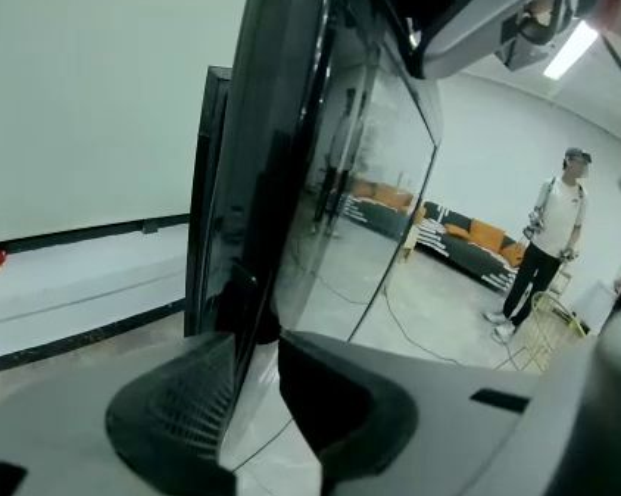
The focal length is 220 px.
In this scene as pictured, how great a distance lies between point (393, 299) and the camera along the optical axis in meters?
2.004

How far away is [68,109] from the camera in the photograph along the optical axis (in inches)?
14.79

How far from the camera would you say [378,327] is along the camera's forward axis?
5.392ft

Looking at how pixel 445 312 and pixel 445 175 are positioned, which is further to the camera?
pixel 445 175

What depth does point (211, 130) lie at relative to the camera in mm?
285

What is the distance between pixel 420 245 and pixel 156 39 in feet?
11.644

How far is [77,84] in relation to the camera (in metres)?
0.358

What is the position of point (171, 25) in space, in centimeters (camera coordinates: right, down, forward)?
(-48.9, -87.4, 50.0)

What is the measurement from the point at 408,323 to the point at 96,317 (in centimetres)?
204.6

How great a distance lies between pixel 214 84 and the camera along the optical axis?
0.847 ft

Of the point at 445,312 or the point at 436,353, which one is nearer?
the point at 436,353

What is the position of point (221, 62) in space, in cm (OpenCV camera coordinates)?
(-36.8, -86.1, 76.2)

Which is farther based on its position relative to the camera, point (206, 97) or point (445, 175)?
point (445, 175)

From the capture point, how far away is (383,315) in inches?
69.62

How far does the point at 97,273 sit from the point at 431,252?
361.5 centimetres

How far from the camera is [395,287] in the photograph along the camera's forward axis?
7.127 feet

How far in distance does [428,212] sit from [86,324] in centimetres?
398.2
